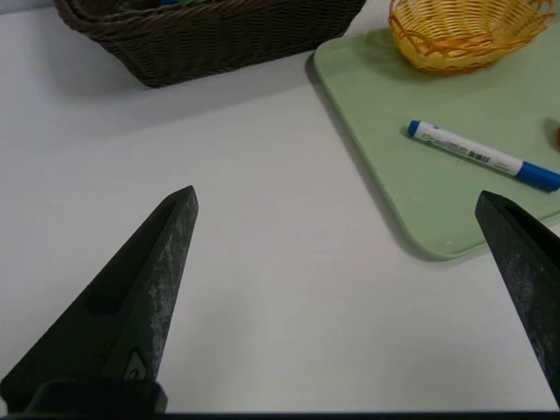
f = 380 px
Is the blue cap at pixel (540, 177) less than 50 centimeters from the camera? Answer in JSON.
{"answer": true}

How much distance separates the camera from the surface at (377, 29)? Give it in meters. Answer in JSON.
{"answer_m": 0.412}

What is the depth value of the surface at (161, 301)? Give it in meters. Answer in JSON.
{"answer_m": 0.094}

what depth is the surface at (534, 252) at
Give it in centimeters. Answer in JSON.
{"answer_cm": 8.8}

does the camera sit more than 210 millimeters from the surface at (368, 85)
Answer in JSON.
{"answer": true}

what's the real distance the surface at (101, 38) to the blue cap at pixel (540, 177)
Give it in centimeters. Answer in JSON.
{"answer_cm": 38.3}

